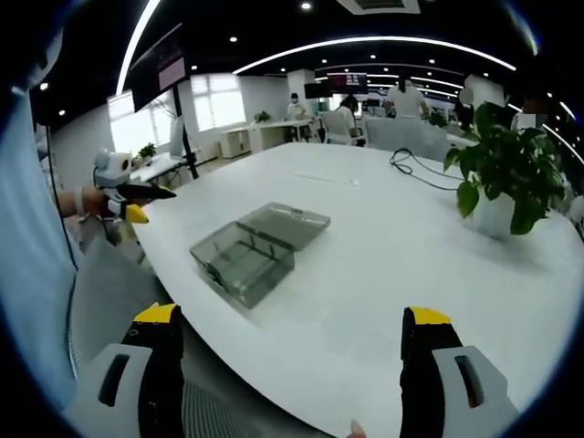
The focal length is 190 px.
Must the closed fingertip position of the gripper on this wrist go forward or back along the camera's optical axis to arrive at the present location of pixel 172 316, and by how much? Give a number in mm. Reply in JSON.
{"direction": "back", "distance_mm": 43}

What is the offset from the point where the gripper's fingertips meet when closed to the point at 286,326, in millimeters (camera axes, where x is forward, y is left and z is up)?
(108, 12, -77)

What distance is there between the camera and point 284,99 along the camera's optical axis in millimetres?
5616

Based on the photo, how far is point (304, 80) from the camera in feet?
14.436

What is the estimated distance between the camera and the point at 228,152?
452.6cm

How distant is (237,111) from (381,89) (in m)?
4.627

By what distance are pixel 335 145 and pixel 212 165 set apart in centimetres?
390.1

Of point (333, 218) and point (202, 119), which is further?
point (202, 119)

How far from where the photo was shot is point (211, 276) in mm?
311

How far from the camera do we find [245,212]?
51.4 centimetres

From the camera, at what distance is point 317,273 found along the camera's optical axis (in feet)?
1.018

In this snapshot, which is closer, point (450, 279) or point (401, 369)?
point (401, 369)

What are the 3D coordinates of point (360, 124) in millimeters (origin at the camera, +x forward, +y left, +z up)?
(1875, -765, 1107)

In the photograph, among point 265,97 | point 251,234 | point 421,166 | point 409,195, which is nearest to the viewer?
point 251,234

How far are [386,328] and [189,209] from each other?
0.631m

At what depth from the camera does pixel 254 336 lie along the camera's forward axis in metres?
0.223

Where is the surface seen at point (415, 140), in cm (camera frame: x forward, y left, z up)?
(94.0, -76.0, 51.4)

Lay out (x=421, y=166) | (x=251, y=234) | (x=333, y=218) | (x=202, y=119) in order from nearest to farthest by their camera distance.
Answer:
(x=251, y=234) < (x=333, y=218) < (x=421, y=166) < (x=202, y=119)

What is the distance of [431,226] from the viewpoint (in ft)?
1.202

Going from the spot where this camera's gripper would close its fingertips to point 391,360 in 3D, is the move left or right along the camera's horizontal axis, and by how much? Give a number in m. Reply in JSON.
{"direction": "right", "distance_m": 0.115}

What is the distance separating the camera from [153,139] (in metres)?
3.351

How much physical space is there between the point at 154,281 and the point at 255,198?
1.231 feet

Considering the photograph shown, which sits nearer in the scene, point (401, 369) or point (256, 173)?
point (401, 369)

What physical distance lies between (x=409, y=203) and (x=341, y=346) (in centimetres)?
42.9

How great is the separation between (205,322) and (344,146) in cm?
117.4

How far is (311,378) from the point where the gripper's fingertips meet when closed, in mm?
125

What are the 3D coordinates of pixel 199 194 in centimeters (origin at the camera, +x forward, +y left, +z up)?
(68.1, 36.2, 10.9)
